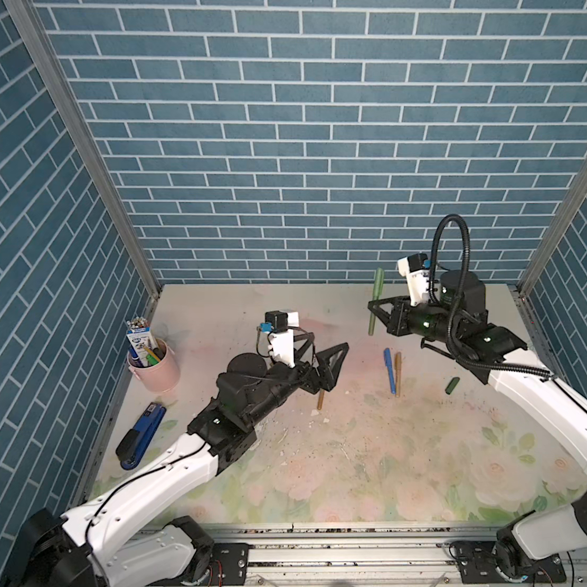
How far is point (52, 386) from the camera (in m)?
0.808
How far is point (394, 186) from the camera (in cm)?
100.0
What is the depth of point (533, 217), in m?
1.078
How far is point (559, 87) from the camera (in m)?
0.829
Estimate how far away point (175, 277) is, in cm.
124.5
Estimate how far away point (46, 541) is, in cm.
43.8
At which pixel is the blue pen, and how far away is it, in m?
(387, 354), 1.068 m
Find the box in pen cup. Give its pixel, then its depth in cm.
(142, 343), 89.4 cm
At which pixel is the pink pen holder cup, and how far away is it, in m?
(162, 377), 0.951 m
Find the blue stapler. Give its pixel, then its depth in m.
(131, 449), 0.865 m
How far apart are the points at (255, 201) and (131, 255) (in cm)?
41.5
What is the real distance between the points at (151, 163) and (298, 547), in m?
0.935
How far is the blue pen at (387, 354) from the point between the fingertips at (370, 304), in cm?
33.1
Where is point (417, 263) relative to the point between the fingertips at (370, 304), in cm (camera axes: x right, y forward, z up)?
7.2, -8.9, 6.8
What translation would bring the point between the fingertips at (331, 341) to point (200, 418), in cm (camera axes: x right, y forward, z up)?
-19.6, -14.2, -10.7
